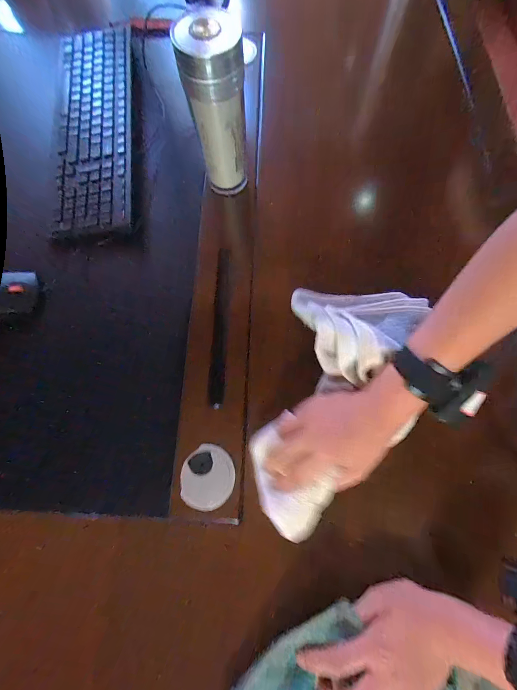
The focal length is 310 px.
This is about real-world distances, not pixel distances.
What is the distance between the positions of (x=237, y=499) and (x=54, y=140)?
1.919ft

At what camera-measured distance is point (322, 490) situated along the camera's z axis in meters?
0.32

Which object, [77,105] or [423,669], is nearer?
[423,669]

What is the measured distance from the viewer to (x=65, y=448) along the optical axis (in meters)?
0.37

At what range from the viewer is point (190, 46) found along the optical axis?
0.29 meters

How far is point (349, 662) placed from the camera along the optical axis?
276 millimetres

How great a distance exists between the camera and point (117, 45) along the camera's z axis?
52.6 centimetres

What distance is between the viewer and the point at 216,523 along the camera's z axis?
34.6cm

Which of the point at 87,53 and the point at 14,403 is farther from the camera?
the point at 87,53

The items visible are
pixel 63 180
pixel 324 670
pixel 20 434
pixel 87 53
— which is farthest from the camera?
pixel 87 53

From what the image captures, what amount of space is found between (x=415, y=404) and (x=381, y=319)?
0.12m

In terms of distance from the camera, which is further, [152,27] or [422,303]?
[152,27]

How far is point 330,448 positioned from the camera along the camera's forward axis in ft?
1.00

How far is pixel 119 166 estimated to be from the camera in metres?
0.46

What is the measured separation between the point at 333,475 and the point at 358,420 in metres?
0.06

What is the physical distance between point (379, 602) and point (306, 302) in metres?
0.32

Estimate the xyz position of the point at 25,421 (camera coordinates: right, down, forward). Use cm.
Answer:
(-27.6, 9.0, 36.5)

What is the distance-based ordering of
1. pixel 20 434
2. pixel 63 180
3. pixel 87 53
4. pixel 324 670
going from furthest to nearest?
1. pixel 87 53
2. pixel 63 180
3. pixel 20 434
4. pixel 324 670

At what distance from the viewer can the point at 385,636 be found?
281mm

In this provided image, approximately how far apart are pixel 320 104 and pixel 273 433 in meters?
0.69

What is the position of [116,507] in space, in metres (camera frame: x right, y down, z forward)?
(-0.166, 0.190, 0.361)

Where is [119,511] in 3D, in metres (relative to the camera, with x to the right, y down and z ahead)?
(-0.163, 0.194, 0.359)

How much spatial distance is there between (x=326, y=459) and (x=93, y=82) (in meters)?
0.66
